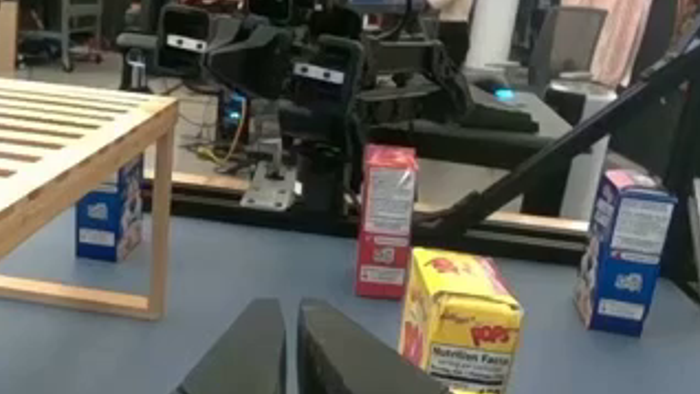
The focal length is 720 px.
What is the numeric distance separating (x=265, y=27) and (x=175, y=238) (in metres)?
0.229

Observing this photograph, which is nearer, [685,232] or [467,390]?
[467,390]

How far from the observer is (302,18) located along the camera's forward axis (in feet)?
2.115

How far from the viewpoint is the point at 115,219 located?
607 mm

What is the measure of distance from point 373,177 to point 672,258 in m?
0.364

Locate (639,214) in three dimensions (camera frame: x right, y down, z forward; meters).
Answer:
(0.222, 0.014, 0.605)

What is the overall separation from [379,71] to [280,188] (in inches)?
6.73

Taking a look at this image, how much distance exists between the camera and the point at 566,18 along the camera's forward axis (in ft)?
16.877

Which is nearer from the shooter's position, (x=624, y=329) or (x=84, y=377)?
(x=84, y=377)

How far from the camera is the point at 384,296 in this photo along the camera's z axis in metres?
0.628

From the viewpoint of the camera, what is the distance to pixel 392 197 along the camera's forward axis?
23.68 inches

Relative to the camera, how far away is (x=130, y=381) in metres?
0.440

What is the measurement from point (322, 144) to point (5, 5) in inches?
183.20

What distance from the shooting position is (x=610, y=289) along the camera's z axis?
24.58 inches

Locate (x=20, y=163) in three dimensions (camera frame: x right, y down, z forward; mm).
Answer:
(-141, -14, 287)

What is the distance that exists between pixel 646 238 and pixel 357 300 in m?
0.232

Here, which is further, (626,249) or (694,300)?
(694,300)

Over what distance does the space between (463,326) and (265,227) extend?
46.0 centimetres

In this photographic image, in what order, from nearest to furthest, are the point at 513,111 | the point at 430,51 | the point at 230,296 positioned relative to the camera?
1. the point at 230,296
2. the point at 430,51
3. the point at 513,111

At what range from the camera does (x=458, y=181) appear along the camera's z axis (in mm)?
1159

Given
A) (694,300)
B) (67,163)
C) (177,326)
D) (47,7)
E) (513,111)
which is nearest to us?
(67,163)

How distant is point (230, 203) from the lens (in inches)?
30.60

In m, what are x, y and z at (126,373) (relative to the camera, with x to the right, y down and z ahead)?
(-0.147, 0.116, 0.450)
